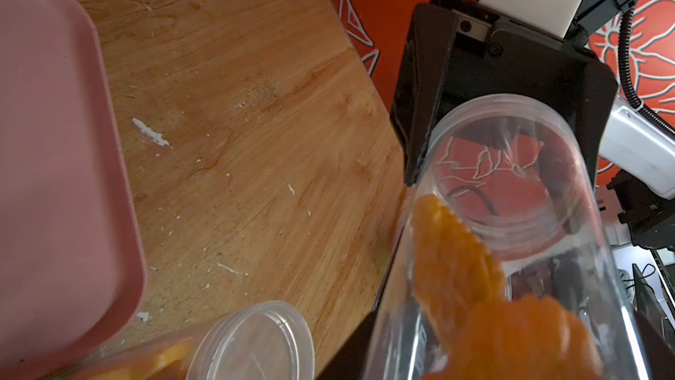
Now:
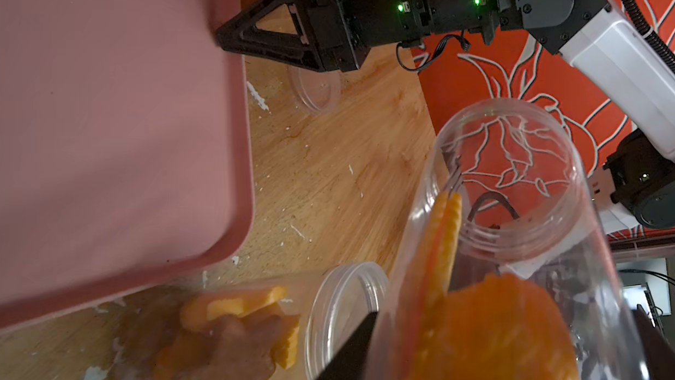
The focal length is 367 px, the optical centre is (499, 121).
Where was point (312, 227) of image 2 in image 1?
[247, 260]
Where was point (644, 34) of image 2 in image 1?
moved
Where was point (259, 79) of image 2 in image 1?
[150, 113]
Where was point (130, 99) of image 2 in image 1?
out of view
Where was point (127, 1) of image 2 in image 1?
out of view
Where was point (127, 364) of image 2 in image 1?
out of view
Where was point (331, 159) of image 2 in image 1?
[264, 182]
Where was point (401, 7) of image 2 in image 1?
moved
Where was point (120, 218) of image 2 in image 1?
out of view
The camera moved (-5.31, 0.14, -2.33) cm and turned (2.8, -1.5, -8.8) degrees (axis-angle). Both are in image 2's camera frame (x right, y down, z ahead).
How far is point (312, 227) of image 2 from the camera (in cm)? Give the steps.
Match in image 1: (247, 260)
Lens distortion: small, but non-square pixels can throw off triangulation
Depth ≈ 34.7 cm
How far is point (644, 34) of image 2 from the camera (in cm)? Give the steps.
Match in image 1: it moved, so can't triangulate
Depth ≈ 33.8 cm
